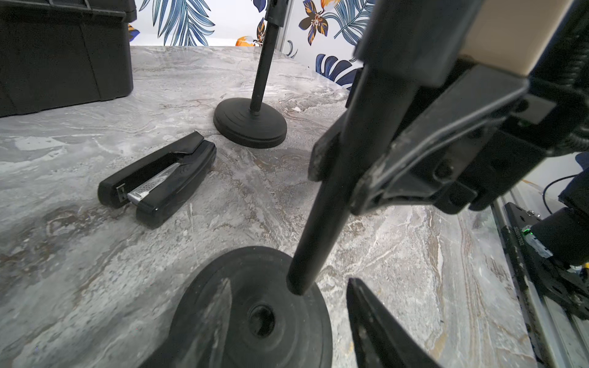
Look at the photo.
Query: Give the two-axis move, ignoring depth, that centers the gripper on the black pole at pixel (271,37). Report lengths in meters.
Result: 0.024 metres to the left and 0.115 metres up
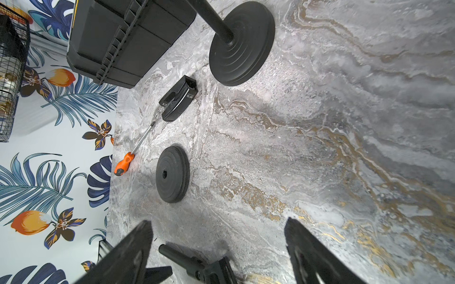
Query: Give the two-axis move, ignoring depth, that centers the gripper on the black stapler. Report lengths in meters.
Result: 0.087 metres to the left and 0.013 metres up
